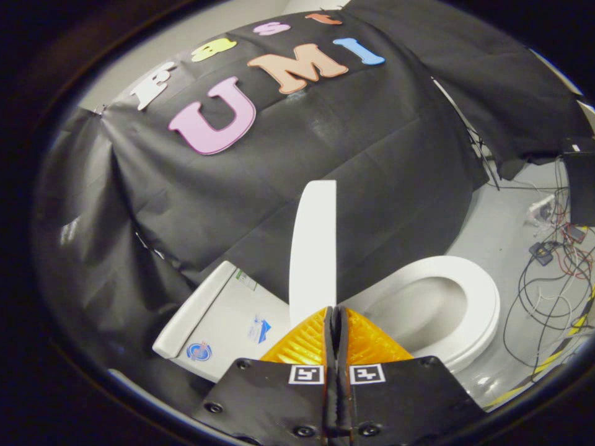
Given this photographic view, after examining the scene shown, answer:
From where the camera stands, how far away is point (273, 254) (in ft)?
2.220

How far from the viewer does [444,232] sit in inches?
28.76

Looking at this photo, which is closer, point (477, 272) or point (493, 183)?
point (477, 272)

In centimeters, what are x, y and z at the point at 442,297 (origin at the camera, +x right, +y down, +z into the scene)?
(29.1, 17.9, 31.2)

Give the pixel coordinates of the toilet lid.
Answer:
[313,247]

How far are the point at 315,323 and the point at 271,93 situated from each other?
769 mm

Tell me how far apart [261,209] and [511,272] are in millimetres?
942

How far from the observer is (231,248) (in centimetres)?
65.9

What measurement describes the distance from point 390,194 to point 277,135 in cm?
46.6

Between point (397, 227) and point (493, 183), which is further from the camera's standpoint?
point (493, 183)

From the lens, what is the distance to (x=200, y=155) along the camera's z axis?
614 millimetres

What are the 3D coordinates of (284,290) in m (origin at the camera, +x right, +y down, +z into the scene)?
(-0.054, 0.277, 0.695)

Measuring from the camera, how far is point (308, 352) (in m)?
0.080

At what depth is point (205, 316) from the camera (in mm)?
293

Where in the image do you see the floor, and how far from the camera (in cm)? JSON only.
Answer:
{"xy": [496, 223], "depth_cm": 61.3}

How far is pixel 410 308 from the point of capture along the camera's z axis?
363 millimetres

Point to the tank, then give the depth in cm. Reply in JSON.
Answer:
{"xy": [217, 323], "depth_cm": 29.9}

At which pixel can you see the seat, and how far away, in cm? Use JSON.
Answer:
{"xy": [476, 298], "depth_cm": 19.9}

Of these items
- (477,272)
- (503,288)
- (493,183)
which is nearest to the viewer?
(477,272)

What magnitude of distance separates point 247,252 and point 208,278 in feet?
0.932

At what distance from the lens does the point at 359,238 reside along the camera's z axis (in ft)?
2.270
